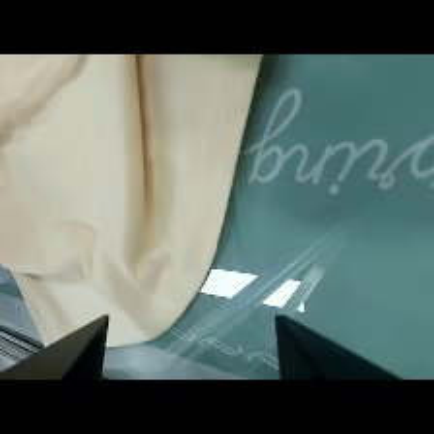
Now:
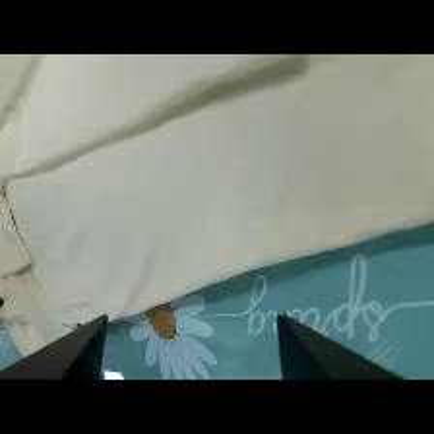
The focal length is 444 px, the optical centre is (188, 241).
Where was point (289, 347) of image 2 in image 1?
on the gripper
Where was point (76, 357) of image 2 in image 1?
on the gripper
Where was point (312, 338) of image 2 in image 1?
on the gripper
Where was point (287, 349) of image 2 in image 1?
on the gripper
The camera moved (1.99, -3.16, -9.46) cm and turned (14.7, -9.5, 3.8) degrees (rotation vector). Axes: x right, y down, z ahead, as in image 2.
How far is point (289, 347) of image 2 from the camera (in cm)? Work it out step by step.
In image 1: it moves with the camera, so can't triangulate
Depth by eye ≈ 17.9 cm
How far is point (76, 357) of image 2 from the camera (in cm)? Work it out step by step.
In image 1: it moves with the camera, so can't triangulate
Depth by eye ≈ 15.4 cm
